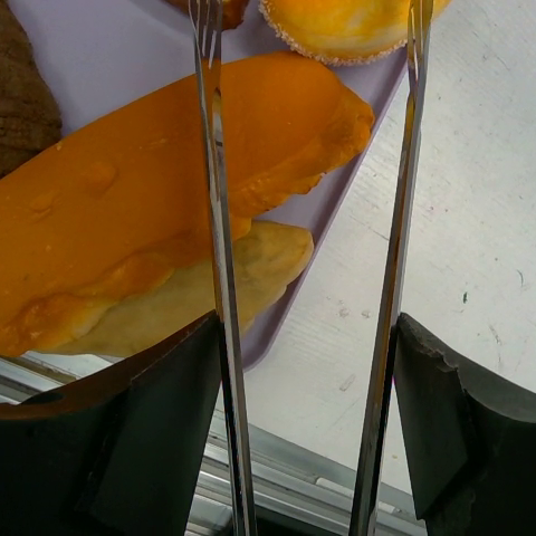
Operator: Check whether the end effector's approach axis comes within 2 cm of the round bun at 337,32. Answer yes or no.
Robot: No
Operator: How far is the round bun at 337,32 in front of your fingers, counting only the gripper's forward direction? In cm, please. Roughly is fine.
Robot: 13 cm
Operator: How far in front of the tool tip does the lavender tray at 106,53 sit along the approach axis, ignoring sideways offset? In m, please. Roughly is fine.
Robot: 0.15 m
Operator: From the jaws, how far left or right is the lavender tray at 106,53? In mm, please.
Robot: Left 109 mm
